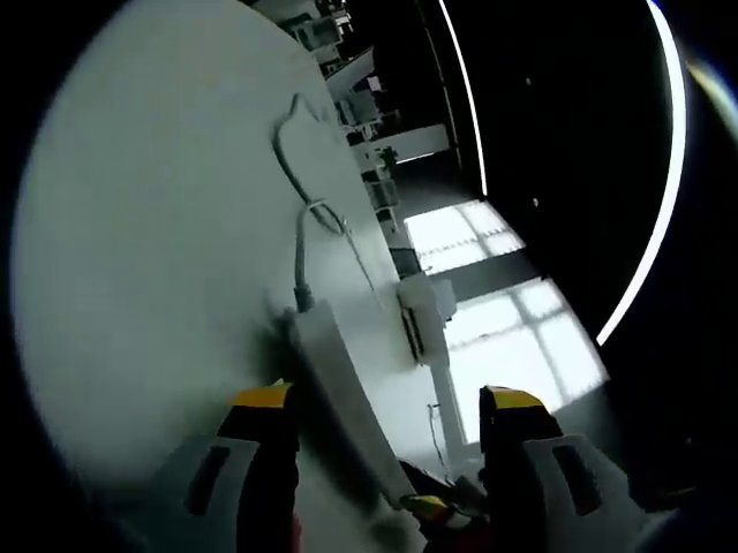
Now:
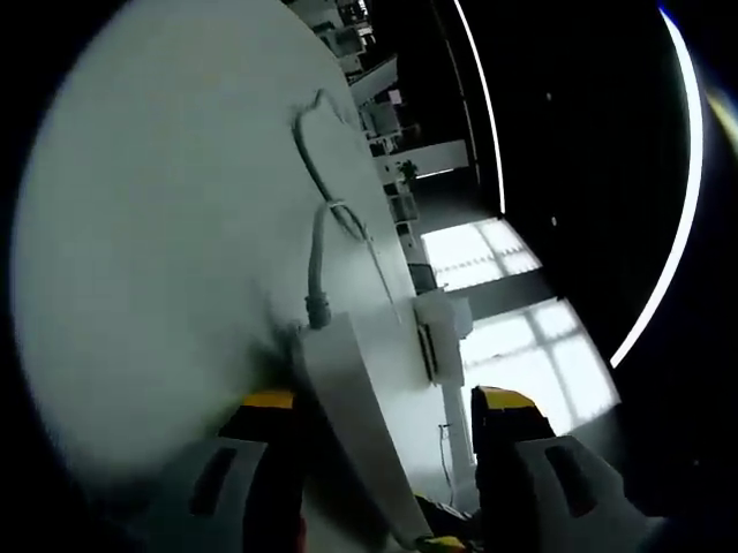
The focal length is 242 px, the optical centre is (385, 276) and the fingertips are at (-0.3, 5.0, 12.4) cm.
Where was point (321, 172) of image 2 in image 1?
[299, 177]
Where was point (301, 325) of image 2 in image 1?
[292, 311]
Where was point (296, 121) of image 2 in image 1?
[275, 134]
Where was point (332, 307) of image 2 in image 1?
[315, 295]
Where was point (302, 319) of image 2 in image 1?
[292, 306]
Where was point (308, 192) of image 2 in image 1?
[288, 196]
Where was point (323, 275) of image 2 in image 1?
[306, 269]
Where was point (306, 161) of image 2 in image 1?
[285, 168]
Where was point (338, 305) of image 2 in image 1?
[320, 293]
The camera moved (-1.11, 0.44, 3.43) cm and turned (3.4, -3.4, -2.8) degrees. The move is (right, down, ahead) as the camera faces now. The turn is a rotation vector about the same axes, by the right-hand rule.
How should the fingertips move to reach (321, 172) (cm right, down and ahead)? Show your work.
In image 1: (299, 177)
Lens distortion: too large to triangulate
Estimated depth ≈ 23.8 cm
Right of the camera ≈ -6.9 cm
Down from the camera ≈ -11.3 cm
From the fingertips = (right, down, depth) − fingertips = (-6.9, -11.3, 23.8) − (-0.3, 5.0, 12.4) = (-6.6, -16.3, 11.4) cm
Between the fingers? no
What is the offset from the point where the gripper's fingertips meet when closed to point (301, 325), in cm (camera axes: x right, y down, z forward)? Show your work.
In image 1: (292, 311)
Lens distortion: small
With the camera's turn undone = (292, 311) rotated by (-3.4, 3.4, 2.8) degrees = (305, 321)
Parallax in x = 305 − 301 = 4 px, too small to triangulate
Estimated depth ≈ 14.3 cm
Right of the camera ≈ -5.2 cm
Down from the camera ≈ 3.0 cm
From the fingertips = (right, down, depth) − fingertips = (-5.2, 3.0, 14.3) − (-0.3, 5.0, 12.4) = (-4.9, -2.0, 1.9) cm
Between the fingers? no
